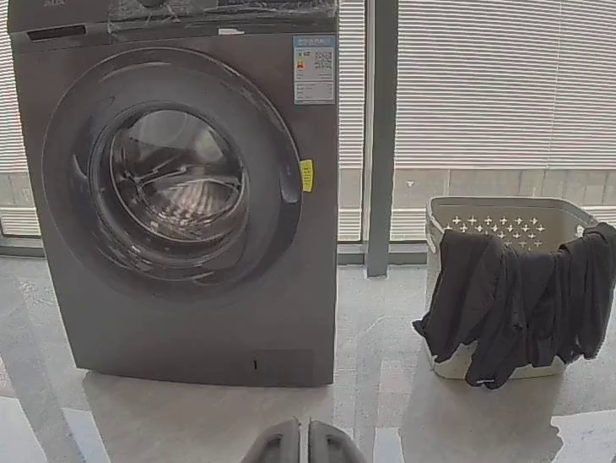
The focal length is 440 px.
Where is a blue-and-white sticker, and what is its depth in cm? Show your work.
Location: (316, 51)
Edge pixels: (314, 35), (315, 104)
Span in the image = √((315 − 314)² + (104 − 35)²) = 69 px
True span ≈ 10.7 cm
Depth = focal length × true span ÷ span in the image = 440 × 10.7 ÷ 69 = 68.2 cm
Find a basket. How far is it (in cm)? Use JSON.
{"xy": [524, 221], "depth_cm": 98.7}
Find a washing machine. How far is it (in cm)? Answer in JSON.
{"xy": [175, 95], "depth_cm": 69.9}
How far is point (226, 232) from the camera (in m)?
0.797
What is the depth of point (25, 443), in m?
0.705
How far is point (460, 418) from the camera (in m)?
0.778
